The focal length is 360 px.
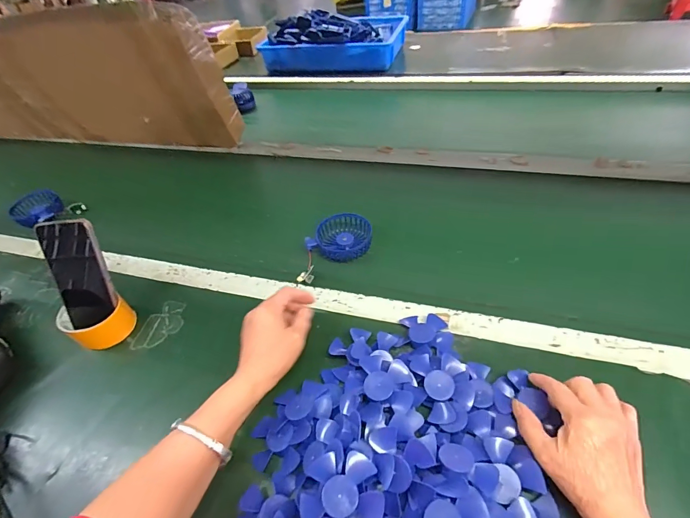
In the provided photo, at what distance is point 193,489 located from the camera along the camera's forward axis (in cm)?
31.7

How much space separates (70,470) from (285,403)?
24.8 centimetres

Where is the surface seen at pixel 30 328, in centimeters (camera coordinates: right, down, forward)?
(-45.4, 10.0, 52.3)

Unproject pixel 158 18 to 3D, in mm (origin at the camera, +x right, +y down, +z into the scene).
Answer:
(-308, -398, 600)

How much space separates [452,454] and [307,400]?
0.16 meters

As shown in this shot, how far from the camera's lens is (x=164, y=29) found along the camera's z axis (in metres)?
0.62

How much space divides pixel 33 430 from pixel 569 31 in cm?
149.6

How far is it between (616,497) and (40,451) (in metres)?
0.58

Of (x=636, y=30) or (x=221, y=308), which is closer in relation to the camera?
(x=221, y=308)

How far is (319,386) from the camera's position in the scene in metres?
0.42

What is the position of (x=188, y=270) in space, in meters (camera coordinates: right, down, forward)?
(-0.251, 0.019, 0.583)

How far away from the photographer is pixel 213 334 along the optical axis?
51.4 cm

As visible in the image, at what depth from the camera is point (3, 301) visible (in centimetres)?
58.5

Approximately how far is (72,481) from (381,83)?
1.05 meters

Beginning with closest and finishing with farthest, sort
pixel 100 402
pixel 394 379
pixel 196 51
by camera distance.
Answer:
pixel 394 379 < pixel 100 402 < pixel 196 51

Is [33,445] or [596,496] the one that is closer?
[596,496]

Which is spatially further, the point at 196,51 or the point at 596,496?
the point at 196,51

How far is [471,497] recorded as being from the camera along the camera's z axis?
302 millimetres

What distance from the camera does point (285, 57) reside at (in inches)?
42.42

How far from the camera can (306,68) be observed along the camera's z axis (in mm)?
1073

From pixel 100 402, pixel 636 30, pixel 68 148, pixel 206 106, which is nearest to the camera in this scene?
pixel 100 402

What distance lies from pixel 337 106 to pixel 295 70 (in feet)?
0.57

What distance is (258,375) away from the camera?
37.6 centimetres
